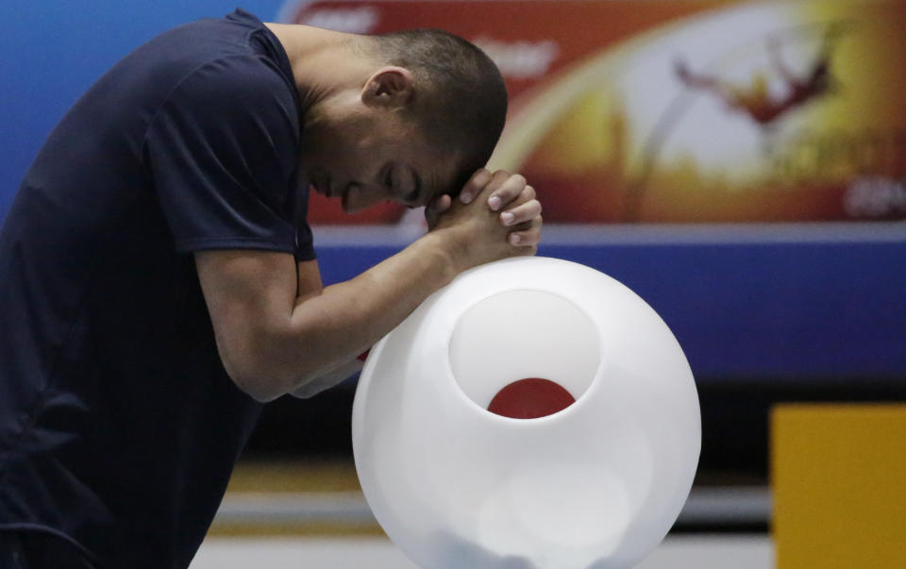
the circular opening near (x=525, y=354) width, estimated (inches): 5.5
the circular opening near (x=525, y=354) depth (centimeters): 155.9
